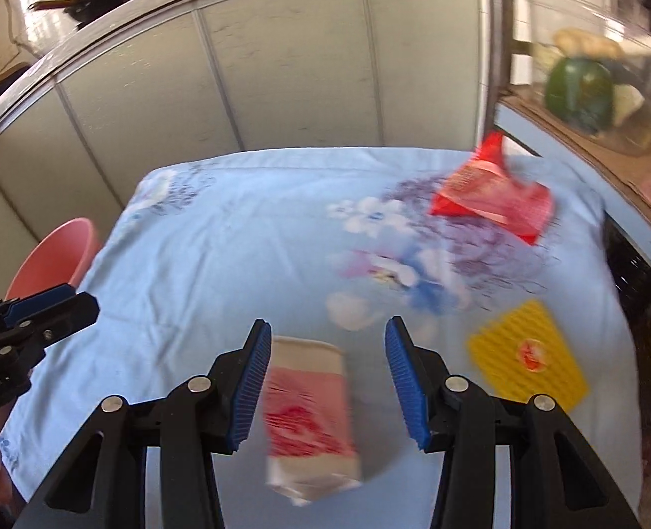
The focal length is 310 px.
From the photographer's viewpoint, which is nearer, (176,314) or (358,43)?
(176,314)

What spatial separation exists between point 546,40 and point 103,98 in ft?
2.82

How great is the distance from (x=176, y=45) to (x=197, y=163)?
0.42 metres

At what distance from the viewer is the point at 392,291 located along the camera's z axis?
0.21 m

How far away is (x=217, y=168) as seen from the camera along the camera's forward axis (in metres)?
0.33

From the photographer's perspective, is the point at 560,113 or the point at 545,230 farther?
the point at 560,113

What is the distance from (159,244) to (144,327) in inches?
3.88

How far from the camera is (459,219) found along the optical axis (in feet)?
0.78

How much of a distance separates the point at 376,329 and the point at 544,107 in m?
0.32

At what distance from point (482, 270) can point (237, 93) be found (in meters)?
0.68

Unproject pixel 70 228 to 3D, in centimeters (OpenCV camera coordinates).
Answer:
(-39.4, -4.8, 35.1)

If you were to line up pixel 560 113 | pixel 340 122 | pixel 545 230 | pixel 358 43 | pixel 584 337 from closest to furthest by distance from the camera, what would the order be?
pixel 584 337
pixel 545 230
pixel 560 113
pixel 358 43
pixel 340 122

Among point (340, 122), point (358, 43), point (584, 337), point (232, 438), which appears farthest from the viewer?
point (340, 122)

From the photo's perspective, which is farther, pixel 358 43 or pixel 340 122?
pixel 340 122

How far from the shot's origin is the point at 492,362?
152mm

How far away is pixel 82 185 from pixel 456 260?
2.993 feet

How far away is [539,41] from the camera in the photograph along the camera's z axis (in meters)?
0.23

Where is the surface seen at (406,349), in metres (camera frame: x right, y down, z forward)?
(0.026, 0.028, 0.096)

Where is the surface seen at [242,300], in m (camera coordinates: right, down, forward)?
(-0.062, 0.027, 0.225)

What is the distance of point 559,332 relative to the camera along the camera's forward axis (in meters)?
0.15

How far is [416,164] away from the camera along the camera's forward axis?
27.1 centimetres

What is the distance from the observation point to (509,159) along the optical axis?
0.831ft

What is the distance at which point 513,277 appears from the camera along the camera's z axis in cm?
19.5
